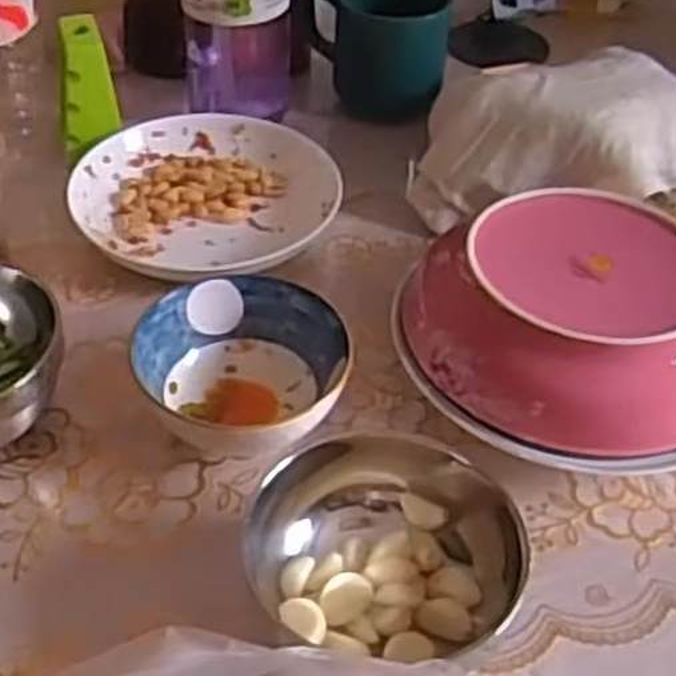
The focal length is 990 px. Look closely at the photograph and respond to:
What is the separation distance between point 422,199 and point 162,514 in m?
0.289

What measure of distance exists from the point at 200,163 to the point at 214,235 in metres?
0.078

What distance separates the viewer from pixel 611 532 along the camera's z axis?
1.640ft

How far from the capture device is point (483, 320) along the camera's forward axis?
1.663ft

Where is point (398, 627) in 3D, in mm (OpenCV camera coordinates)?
(25, 123, 422)

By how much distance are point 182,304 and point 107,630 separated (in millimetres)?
178

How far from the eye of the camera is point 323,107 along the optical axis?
2.759 ft

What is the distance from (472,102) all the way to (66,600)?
0.405 metres

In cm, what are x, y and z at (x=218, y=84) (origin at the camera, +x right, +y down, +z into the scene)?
(-9.0, -19.0, 73.7)

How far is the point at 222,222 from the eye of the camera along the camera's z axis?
65.8 centimetres

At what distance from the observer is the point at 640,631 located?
460mm

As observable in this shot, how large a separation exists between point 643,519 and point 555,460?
2.00 inches

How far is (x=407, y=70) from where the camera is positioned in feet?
2.432

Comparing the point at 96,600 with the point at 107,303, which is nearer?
the point at 96,600

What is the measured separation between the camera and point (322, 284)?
630 mm

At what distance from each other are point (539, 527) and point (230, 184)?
0.323 m

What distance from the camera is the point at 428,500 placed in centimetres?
46.2

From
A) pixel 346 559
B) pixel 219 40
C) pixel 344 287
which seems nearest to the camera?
pixel 346 559

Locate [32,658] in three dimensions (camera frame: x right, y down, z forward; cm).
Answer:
(-13.5, 14.2, 43.1)

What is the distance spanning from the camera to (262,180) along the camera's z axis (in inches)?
27.04

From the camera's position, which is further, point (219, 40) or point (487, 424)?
point (219, 40)

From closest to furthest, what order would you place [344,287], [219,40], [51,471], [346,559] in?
[346,559], [51,471], [344,287], [219,40]

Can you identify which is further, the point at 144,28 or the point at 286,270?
the point at 144,28
